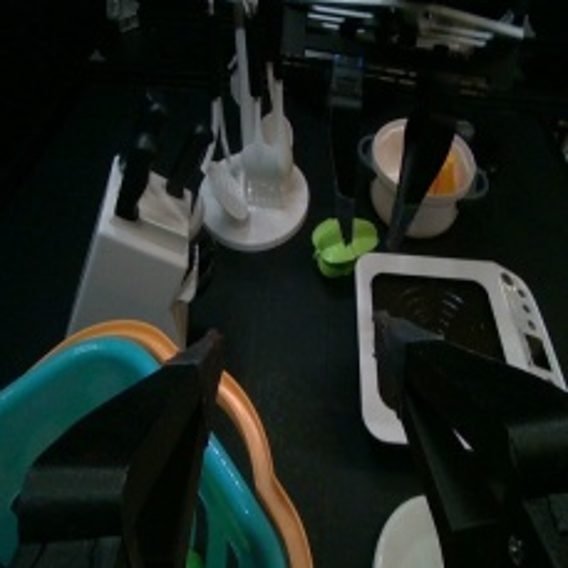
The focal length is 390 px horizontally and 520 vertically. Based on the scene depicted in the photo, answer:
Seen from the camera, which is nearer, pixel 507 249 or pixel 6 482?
pixel 6 482

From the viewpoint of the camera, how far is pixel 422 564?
270 millimetres

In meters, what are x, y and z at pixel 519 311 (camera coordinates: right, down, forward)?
(0.232, 0.020, 0.376)

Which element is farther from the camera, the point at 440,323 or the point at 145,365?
the point at 440,323

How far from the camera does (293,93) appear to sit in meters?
0.609

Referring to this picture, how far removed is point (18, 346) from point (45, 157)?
9.52 inches

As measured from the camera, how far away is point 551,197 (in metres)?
0.489

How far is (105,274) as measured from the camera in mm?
282

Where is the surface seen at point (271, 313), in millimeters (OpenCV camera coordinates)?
(-12, 23, 396)

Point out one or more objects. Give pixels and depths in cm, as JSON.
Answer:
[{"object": "teal basket", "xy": [60, 400], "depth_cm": 22.5}]

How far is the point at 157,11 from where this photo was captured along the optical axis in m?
0.766

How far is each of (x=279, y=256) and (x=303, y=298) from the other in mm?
53

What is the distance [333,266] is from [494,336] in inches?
6.35

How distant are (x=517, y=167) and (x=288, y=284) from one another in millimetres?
352

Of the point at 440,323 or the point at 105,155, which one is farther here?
the point at 105,155

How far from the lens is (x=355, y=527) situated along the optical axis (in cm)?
29.5

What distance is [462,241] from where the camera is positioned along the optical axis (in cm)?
45.0

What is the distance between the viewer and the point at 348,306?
40.1 centimetres
